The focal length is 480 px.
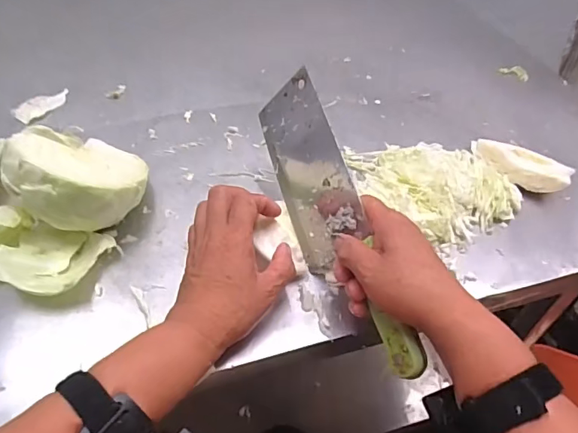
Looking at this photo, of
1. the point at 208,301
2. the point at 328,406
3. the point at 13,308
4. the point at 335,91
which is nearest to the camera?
the point at 208,301

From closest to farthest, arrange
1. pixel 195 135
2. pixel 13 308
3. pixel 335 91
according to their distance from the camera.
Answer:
1. pixel 13 308
2. pixel 195 135
3. pixel 335 91

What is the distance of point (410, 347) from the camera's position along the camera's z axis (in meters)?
0.358

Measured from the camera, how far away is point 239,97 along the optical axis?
0.664m

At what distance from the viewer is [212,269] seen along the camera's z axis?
0.373 m

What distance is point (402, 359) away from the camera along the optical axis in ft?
1.181

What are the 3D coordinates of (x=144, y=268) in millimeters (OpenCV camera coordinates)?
(-136, 49, 450)

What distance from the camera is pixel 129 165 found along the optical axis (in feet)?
1.557

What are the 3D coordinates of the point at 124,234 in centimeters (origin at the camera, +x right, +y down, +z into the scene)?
(-16.4, 1.8, 47.8)

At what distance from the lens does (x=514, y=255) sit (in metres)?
0.476

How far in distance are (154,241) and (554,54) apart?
1.350m

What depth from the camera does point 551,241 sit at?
1.631 ft

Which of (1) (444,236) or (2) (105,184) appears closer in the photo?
(2) (105,184)

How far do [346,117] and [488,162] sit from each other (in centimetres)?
18.7

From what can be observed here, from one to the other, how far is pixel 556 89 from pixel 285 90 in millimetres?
453

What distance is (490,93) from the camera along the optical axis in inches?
26.67

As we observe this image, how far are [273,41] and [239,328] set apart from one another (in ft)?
1.874

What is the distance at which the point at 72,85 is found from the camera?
66.7 centimetres

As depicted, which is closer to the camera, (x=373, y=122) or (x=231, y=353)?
(x=231, y=353)

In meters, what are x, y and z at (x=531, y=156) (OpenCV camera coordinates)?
(0.271, -0.067, 0.537)

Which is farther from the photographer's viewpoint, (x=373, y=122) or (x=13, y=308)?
(x=373, y=122)

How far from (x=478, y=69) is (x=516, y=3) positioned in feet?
2.707

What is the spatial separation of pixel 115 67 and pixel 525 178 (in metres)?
0.578
